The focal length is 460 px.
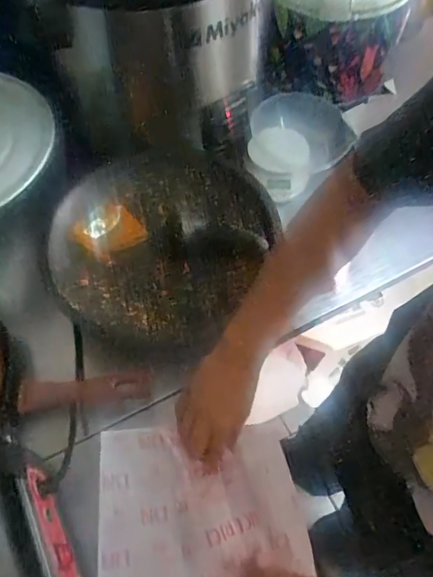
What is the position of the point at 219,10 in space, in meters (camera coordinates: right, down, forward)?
(0.004, -0.361, 0.596)

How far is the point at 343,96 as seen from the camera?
33.92 inches

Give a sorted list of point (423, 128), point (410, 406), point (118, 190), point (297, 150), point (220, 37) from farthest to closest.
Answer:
1. point (297, 150)
2. point (118, 190)
3. point (220, 37)
4. point (410, 406)
5. point (423, 128)

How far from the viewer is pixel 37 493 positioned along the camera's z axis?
0.495 m

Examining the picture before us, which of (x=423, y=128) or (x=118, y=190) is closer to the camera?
(x=423, y=128)

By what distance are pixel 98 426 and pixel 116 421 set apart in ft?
0.080

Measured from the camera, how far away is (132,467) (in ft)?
1.912

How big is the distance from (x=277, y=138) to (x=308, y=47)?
0.156 m

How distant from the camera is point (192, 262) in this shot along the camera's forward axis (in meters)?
0.689

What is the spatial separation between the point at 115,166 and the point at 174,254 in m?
0.169

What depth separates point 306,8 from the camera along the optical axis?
735mm

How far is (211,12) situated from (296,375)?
740mm

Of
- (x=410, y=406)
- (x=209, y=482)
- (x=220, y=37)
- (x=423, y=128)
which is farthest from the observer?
(x=220, y=37)

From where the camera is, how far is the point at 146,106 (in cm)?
66.7

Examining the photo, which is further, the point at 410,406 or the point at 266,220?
the point at 266,220

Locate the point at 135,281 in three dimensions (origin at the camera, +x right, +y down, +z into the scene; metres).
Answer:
(-0.120, -0.010, 0.679)

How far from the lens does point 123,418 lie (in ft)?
2.049

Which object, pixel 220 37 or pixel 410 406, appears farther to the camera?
pixel 220 37

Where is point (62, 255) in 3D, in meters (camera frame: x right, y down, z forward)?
(-0.220, -0.047, 0.653)

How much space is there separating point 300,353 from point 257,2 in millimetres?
702

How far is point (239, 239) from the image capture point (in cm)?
68.8

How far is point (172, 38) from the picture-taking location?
59.4 centimetres

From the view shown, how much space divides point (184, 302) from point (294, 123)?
411mm
